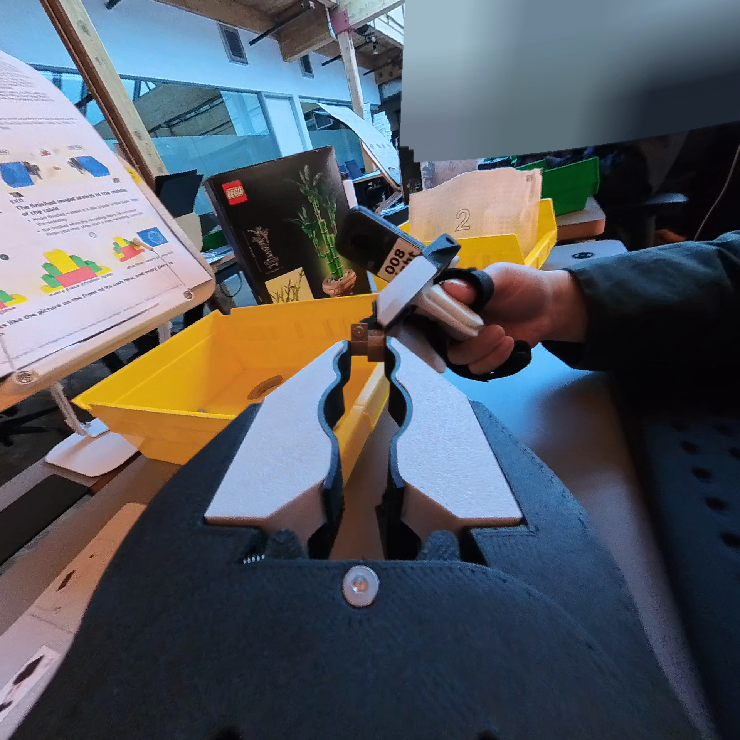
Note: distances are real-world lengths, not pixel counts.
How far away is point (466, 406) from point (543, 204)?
0.620 m

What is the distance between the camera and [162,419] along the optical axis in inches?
10.59

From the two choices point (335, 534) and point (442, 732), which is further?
point (335, 534)

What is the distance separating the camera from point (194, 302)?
0.447 metres

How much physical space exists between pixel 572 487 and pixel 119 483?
451 mm

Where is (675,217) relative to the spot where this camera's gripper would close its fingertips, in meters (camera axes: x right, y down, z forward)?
(0.850, -0.409, 0.711)

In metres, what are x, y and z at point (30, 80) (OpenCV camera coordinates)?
(-0.404, -0.344, 0.369)

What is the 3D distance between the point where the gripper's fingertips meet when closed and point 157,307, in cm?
37.0

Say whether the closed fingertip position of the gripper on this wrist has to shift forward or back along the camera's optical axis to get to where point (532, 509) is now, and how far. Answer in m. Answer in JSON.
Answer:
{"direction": "back", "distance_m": 0.088}

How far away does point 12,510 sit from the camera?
1.168ft

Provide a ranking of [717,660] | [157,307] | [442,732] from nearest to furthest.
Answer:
[442,732], [717,660], [157,307]

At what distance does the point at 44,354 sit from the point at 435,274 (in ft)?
1.280

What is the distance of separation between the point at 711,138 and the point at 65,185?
131.4 centimetres

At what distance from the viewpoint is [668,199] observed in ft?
2.514

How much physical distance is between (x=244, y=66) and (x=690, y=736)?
713.1cm

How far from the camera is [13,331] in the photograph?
303mm

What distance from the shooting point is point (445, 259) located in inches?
8.06

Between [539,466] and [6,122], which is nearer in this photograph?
[539,466]

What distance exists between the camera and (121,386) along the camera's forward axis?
353 millimetres

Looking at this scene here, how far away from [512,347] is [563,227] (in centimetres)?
61.2

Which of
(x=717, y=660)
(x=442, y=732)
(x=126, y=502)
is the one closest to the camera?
(x=442, y=732)

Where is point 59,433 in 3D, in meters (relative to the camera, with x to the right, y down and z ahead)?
(-1.935, 0.393, 1.937)

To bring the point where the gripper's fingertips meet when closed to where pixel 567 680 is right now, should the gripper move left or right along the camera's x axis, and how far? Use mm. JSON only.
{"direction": "right", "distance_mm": 26}

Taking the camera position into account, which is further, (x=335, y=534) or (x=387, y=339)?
(x=335, y=534)

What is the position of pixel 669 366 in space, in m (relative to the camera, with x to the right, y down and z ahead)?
(0.259, -0.003, 0.269)

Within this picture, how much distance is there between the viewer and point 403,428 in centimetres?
8.5

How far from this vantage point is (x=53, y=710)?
0.042 m
